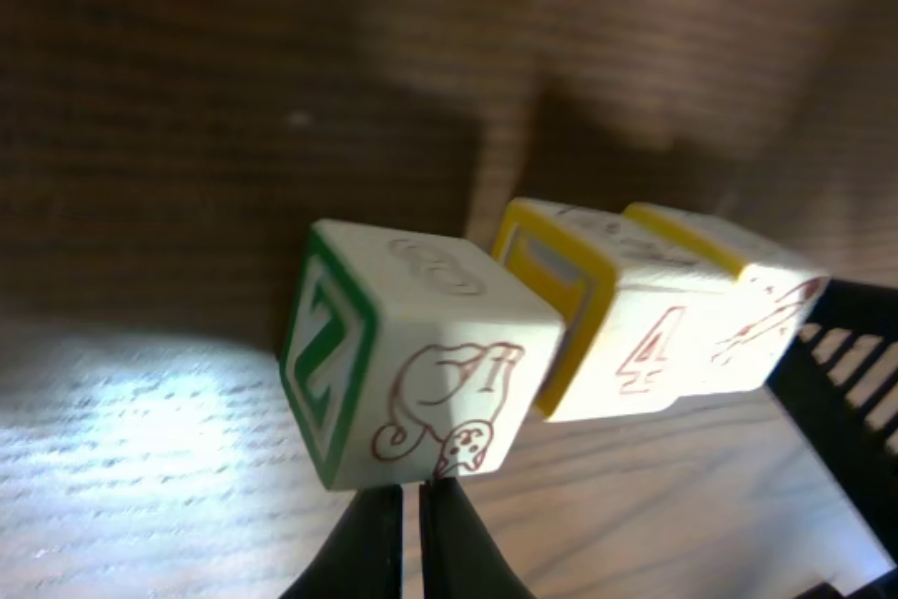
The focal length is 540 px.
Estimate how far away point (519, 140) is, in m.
0.095
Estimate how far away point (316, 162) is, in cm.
8.1
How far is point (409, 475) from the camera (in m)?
0.079
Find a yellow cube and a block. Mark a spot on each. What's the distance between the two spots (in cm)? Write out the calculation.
Yellow cube: pixel (782, 282), depth ≈ 9.8 cm
Block: pixel (424, 340), depth ≈ 6.8 cm
Difference across the image ≈ 6.7 cm
Depth difference = 9.8 − 6.8 = 3.0 cm
Total distance = √(difference across the image² + depth difference²) = √(6.7² + 3.0²) = 7.3 cm
